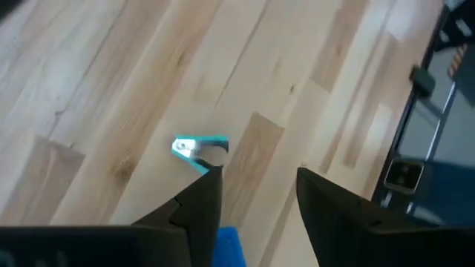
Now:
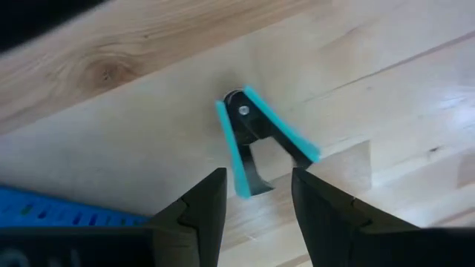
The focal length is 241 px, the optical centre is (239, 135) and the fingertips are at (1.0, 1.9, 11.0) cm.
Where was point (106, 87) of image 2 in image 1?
[127, 180]
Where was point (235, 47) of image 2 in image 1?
[161, 126]
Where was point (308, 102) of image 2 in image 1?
[209, 119]
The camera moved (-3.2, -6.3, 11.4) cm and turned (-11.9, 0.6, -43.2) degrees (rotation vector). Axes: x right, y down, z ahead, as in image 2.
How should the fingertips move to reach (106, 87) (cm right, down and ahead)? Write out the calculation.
Match in image 1: (127, 180)
Lens distortion: small
Without the rotation = (127, 180) rotated by (11.9, -0.6, 43.2) degrees = (140, 43)
Disparity in y = 43 - 87 = -44 px
Pixels from centre = 43 - 135 = -92 px
Depth = (focal length * move down - pixels from centre * move ahead) / disparity = (241 * (-6.3) - (-92) * 11.4) / (-44) = (-1518.3 - (-1048.8)) / (-44) = -469.5 / (-44) = 10.7 cm
Right of the camera = (x - centre x) * depth / focal length = (106 - 239) * 10.7 / 241 = -5.9 cm
Down from the camera = (y - centre y) * depth / focal length = (87 - 135) * 10.7 / 241 = -2.1 cm
From the fingertips = (right, down, depth) - fingertips = (-5.9, -2.1, 10.7) - (1.0, 1.9, 11.0) = (-6.9, -4.0, -0.3) cm
Would closing now pinch that exact spot? no
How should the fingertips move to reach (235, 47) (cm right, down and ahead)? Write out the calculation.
Match in image 1: (161, 126)
Lens distortion: small
Without the rotation = (161, 126) rotated by (11.9, -0.6, 43.2) degrees = (202, 24)
Disparity in x = 202 - 235 = -33 px
Pixels from centre = 202 - 239 = -37 px
Depth = (focal length * move right - pixels from centre * move ahead) / disparity = (241 * (-3.2) - (-37) * 11.4) / (-33) = (-771.2 - (-421.8)) / (-33) = -349.4 / (-33) = 10.6 cm
Right of the camera = (x - centre x) * depth / focal length = (235 - 239) * 10.6 / 241 = -0.2 cm
Down from the camera = (y - centre y) * depth / focal length = (47 - 135) * 10.6 / 241 = -3.9 cm
From the fingertips = (right, down, depth) - fingertips = (-0.2, -3.9, 10.6) - (1.0, 1.9, 11.0) = (-1.2, -5.8, -0.4) cm
Would closing now pinch that exact spot? no
